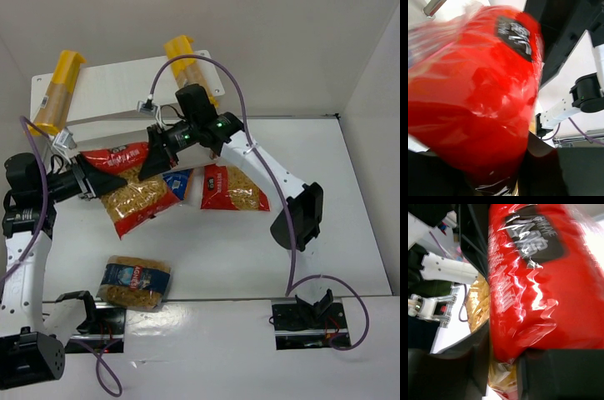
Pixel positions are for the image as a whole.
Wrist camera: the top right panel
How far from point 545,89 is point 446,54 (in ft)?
2.91

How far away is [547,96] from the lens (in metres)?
0.94

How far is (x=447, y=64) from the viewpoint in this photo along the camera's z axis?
0.07 m

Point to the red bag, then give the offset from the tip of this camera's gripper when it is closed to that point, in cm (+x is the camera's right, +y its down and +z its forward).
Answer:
[476, 94], offset (-0.6, -2.0, -7.9)

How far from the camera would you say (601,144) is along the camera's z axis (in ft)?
2.97

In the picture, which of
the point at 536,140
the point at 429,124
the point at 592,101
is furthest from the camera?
the point at 592,101

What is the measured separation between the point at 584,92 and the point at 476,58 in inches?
17.02

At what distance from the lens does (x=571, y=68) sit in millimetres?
824

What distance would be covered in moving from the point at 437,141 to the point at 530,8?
167mm

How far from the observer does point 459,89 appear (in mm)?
69

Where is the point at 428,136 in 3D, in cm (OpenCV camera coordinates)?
(-3.3, 1.6, 6.7)

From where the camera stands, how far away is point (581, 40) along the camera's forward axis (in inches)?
29.59

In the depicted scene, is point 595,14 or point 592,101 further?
point 592,101

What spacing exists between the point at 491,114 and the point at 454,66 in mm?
28

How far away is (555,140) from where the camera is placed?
1003 mm

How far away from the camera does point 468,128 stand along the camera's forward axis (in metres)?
0.07

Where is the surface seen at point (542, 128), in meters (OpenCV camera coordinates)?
(0.148, 0.120, 0.642)

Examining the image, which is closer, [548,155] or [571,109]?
[548,155]
